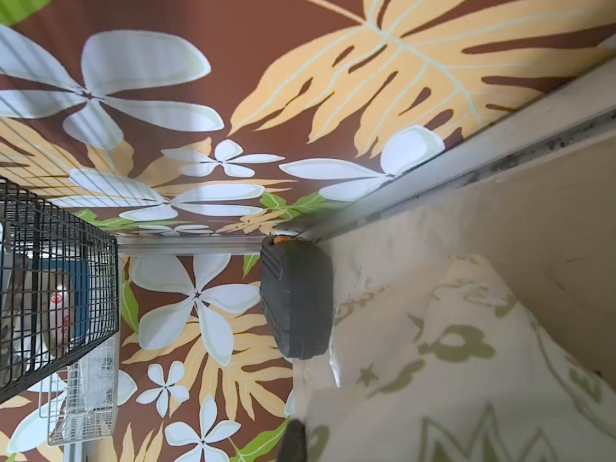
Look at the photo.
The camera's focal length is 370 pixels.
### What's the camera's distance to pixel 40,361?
10.4 in.

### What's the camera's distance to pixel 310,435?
3.4 in.

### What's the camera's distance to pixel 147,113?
8.7 in.

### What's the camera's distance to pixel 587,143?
6.6 in.

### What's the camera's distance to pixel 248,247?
30.8 in.

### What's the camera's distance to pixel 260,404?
30.8 in.

